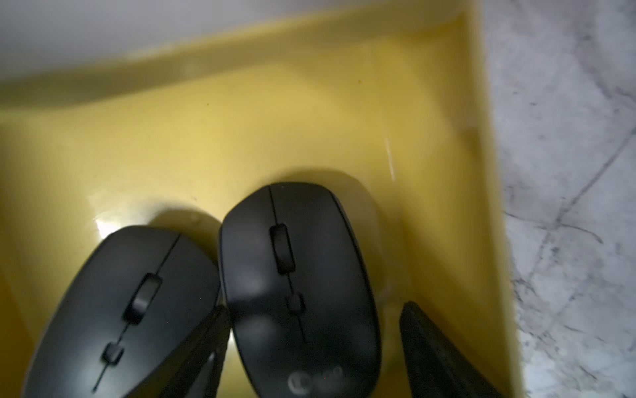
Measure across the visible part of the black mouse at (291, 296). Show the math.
Physical span ~ 5.3 cm
Edges: (229, 311), (367, 278)
Apparent span = sqrt((367 - 229)**2 + (311 - 278)**2) = 142 px
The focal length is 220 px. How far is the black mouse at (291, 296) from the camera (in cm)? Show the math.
Distance from the camera = focal length * physical span / apparent span = 220 * 5.3 / 142 = 8.2 cm
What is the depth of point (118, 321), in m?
0.08
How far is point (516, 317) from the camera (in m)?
0.12
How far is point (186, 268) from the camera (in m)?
0.09
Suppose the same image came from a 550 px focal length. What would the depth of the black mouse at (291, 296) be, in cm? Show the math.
Distance from the camera = focal length * physical span / apparent span = 550 * 5.3 / 142 = 20.5 cm
